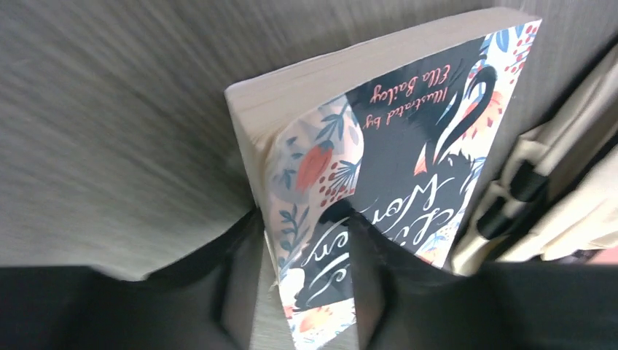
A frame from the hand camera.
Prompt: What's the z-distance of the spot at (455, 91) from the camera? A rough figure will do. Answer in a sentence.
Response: From where the picture was taken, the spot at (455, 91) is about 12 centimeters away.

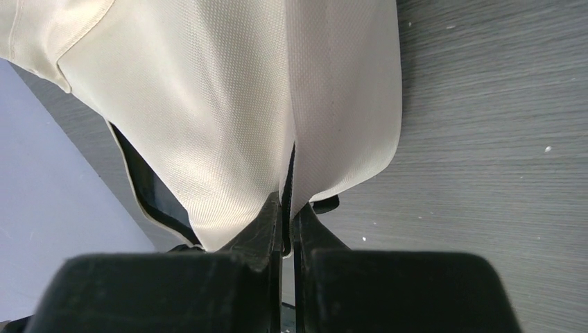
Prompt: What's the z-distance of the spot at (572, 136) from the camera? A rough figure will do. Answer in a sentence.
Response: From where the picture was taken, the spot at (572, 136) is about 16 centimeters away.

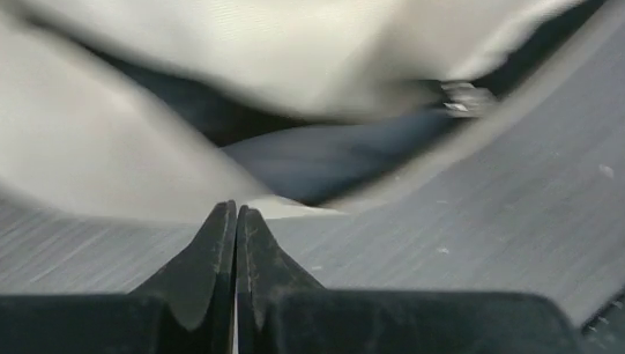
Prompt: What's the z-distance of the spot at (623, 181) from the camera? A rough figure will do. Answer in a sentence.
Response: From where the picture was taken, the spot at (623, 181) is about 43 centimeters away.

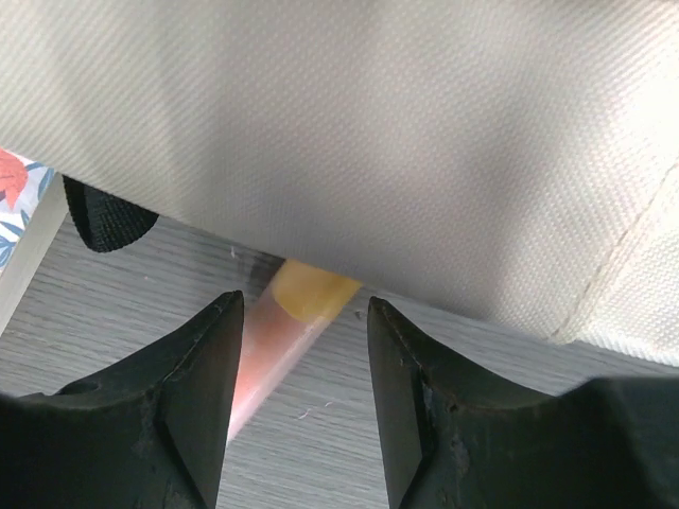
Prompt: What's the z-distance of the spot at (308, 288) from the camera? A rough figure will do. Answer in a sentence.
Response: From where the picture was taken, the spot at (308, 288) is about 14 centimeters away.

